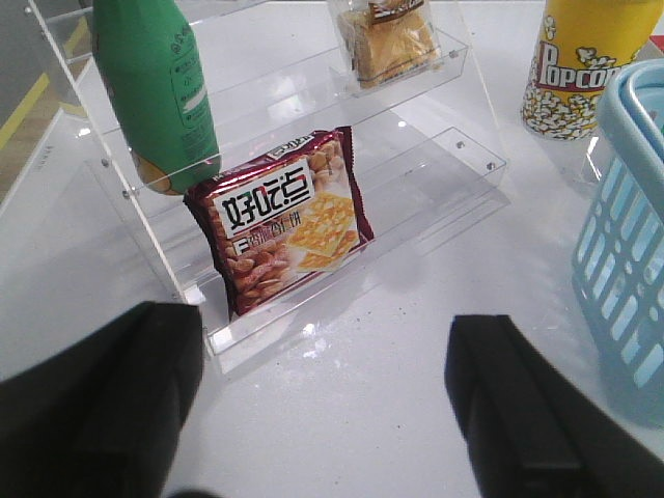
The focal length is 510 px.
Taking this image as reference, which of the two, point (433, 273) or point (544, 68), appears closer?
point (433, 273)

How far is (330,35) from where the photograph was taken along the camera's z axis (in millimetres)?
769

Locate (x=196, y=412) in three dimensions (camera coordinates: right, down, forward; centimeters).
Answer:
(-10.3, 14.1, 38.7)

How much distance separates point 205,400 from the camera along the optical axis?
0.393 meters

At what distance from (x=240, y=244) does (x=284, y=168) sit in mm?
67

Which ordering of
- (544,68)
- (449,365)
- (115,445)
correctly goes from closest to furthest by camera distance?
(115,445), (449,365), (544,68)

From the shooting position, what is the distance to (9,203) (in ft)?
1.754

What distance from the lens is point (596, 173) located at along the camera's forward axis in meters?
0.561

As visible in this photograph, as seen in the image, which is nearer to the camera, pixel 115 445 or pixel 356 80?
pixel 115 445

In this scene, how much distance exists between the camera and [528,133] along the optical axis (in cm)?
61.0

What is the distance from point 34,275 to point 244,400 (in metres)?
0.240

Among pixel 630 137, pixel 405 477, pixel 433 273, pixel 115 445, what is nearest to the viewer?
pixel 115 445

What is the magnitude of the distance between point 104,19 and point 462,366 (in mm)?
305

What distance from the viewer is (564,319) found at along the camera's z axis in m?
0.439

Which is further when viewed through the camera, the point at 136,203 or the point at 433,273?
the point at 433,273

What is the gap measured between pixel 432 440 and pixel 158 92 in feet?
1.010

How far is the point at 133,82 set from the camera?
32.4 centimetres

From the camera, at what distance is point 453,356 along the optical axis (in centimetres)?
10.6

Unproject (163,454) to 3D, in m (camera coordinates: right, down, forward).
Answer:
(-0.028, 0.038, 0.086)

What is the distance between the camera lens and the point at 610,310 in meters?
0.398

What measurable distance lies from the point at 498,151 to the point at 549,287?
0.627 ft

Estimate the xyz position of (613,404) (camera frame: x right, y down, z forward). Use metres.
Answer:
(0.213, 0.135, 0.389)

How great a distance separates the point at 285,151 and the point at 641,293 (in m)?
0.273
